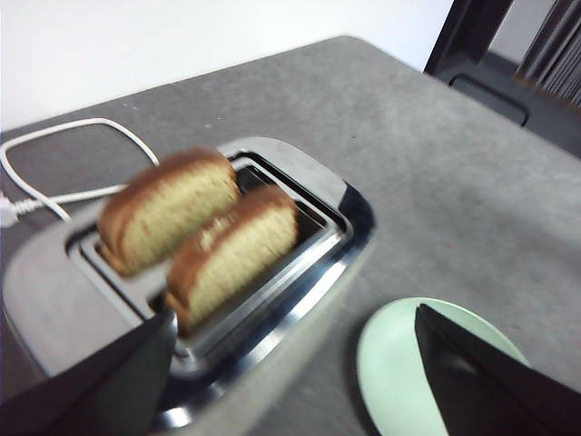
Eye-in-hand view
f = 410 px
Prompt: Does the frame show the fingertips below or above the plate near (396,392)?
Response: above

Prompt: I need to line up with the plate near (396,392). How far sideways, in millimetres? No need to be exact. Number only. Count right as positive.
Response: 101

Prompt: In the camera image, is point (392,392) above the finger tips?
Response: no

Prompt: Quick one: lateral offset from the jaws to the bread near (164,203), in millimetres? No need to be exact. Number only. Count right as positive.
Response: -86

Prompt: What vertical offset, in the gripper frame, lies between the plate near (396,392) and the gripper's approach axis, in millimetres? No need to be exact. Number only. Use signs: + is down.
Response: 247

